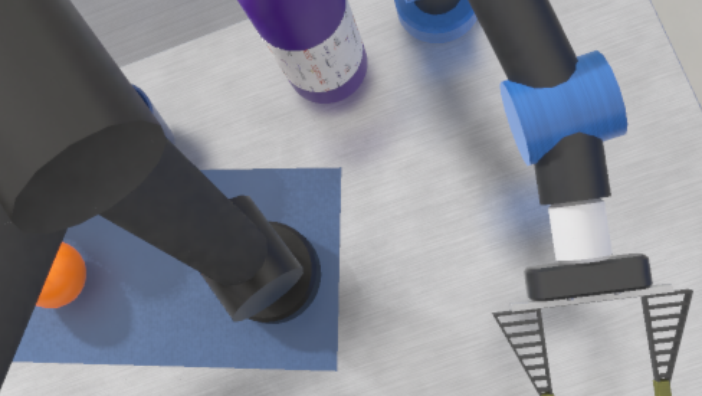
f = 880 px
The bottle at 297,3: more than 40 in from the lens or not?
No
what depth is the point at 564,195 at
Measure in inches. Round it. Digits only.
25
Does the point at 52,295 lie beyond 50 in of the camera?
No
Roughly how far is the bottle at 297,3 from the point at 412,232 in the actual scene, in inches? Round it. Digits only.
11
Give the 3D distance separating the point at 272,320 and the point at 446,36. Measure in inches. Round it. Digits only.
13
